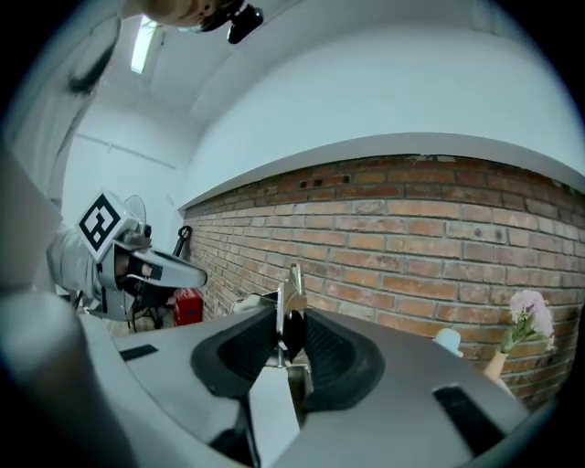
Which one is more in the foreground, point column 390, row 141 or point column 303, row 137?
point column 390, row 141
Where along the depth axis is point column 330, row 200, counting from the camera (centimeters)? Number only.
50.6
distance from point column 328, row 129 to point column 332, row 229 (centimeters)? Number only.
35.0
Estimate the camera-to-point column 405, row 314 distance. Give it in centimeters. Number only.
30.0
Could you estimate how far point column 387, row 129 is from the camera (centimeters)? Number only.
27.4
